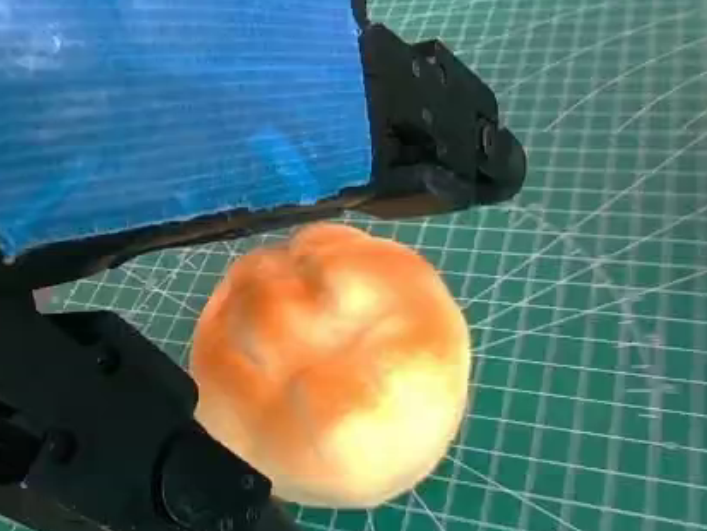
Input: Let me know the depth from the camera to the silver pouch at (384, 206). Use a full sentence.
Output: I can't spot any silver pouch.
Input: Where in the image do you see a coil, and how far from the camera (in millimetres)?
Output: I can't find the coil in this picture.
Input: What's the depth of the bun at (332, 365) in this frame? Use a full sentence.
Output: In this image, the depth of the bun at (332, 365) is roughly 153 millimeters.
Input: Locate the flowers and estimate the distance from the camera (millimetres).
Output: I can't see the flowers here.
